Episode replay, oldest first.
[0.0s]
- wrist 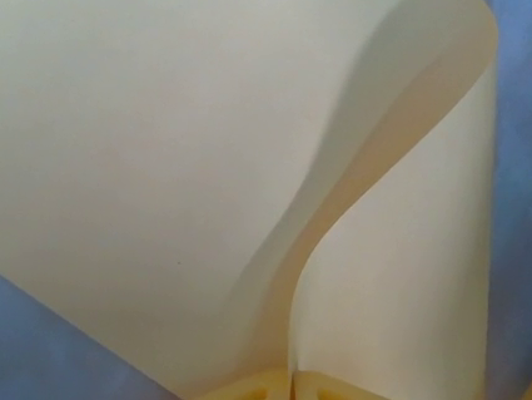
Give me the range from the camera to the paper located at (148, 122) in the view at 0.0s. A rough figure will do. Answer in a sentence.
I'd say 8 centimetres.
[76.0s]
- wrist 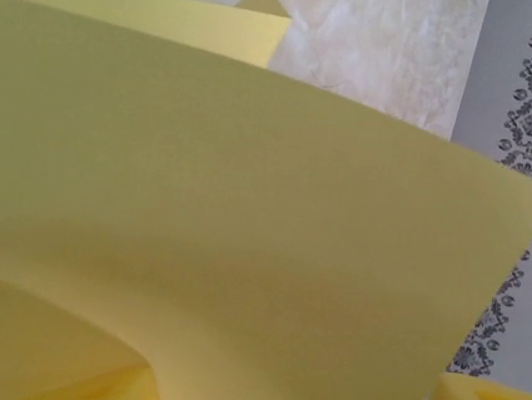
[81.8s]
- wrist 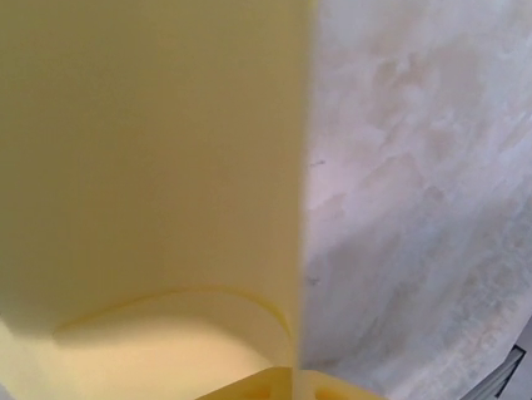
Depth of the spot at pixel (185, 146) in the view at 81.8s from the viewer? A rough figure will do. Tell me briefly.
Around 10 centimetres.
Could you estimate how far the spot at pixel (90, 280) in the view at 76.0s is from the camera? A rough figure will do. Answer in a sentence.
It's roughly 8 centimetres from the lens.
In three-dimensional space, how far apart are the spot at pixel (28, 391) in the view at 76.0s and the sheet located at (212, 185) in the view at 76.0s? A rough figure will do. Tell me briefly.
approx 5 centimetres
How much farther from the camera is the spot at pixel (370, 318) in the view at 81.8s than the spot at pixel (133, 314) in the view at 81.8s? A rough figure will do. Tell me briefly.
10 centimetres behind.
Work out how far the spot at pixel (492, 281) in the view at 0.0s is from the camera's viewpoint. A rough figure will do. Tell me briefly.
Approximately 11 centimetres.
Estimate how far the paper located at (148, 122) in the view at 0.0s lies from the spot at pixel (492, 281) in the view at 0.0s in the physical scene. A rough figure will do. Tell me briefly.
8 centimetres
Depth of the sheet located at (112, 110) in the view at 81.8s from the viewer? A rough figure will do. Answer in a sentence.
Its depth is about 9 centimetres.
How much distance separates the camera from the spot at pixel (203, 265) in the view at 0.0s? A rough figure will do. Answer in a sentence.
It's 9 centimetres away.
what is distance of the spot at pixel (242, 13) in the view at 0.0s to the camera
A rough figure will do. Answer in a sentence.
That's 9 centimetres.
